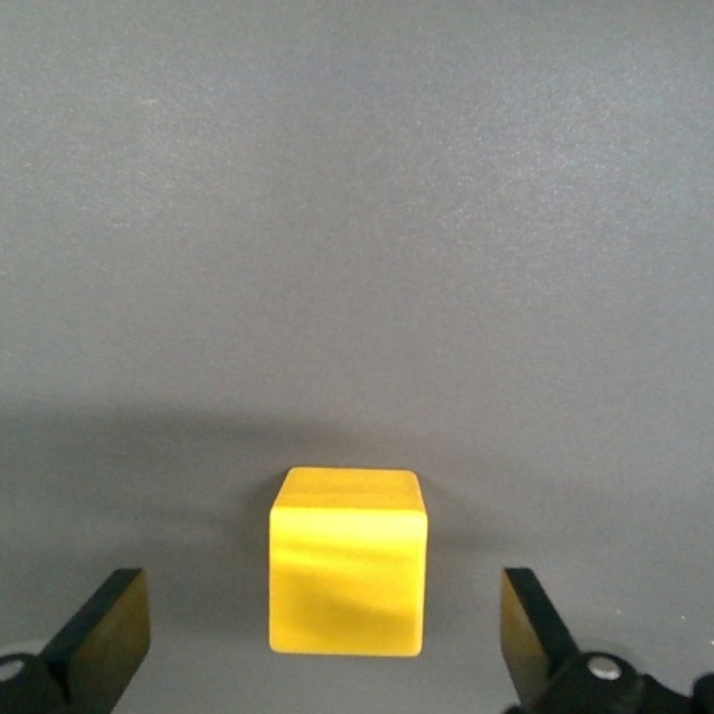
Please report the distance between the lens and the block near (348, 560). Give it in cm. 19.2
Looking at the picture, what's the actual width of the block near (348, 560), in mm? 50
